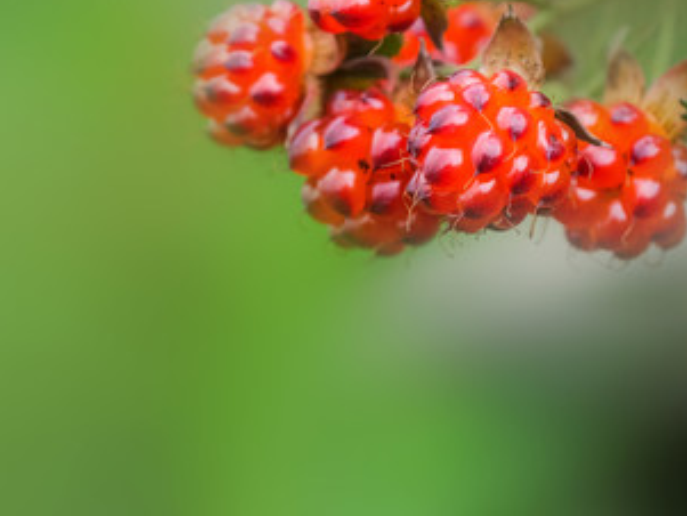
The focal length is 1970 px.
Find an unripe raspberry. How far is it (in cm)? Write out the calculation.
Pixel: (489, 151)
Endpoints: (414, 110), (564, 192)
Apparent size = sqrt((564 - 414)**2 + (192 - 110)**2) = 171 px
Real size ~ 1.3 cm
Depth = focal length * real size / apparent size = 1970 * 1.3 / 171 = 15.0 cm
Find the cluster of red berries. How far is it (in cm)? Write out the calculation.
Pixel: (432, 124)
Endpoints: (213, 23), (683, 202)
Apparent size = sqrt((683 - 213)**2 + (202 - 23)**2) = 503 px
Real size ~ 4.0 cm
Depth = focal length * real size / apparent size = 1970 * 4.0 / 503 = 15.7 cm
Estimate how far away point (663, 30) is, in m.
0.177
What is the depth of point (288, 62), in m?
0.163
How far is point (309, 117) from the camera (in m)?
0.163
